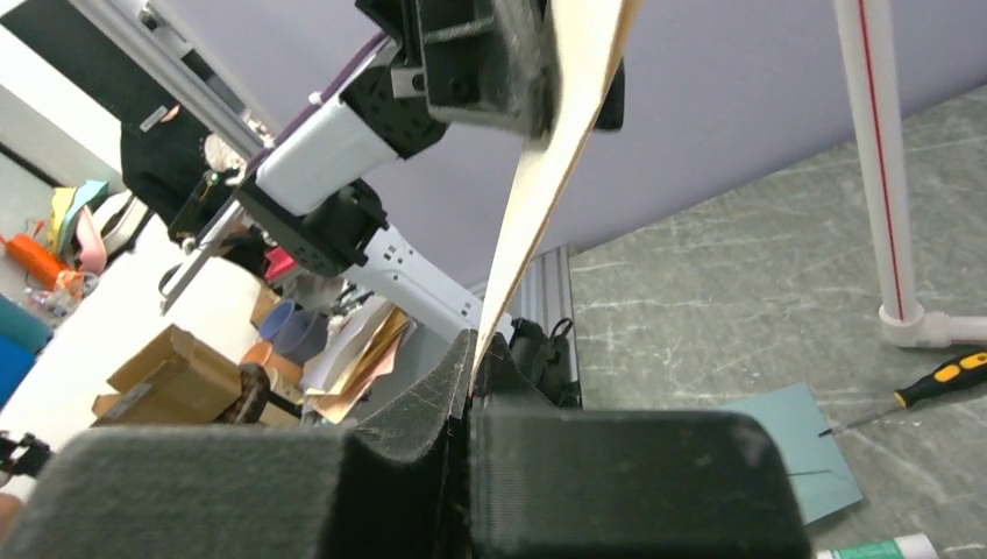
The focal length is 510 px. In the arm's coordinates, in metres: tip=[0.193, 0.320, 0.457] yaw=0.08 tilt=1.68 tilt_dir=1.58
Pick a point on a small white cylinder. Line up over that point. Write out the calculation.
Small white cylinder: pixel (879, 154)
Going straight down, the gripper lands: below the image
Gap right in the image ≈ 0.200 m
Gap up in the image ≈ 0.215 m
Image right, in the arm's axes = (cos(yaw), sin(yaw)) = (cos(0.08), sin(0.08)) = (0.997, 0.080)
Image up, in the arm's axes = (-sin(yaw), cos(yaw)) = (-0.080, 0.997)
Move = gap right × image right + gap up × image up = 0.200 × (0.997, 0.080) + 0.215 × (-0.080, 0.997) = (0.182, 0.230) m
New position = tip + move = (0.193, 0.320) + (0.182, 0.230) = (0.375, 0.550) m
Distance to move = √(0.182² + 0.230²) = 0.293 m
Lined up before moving (within 0.02 m)? 0.293 ≥ 0.02, so no
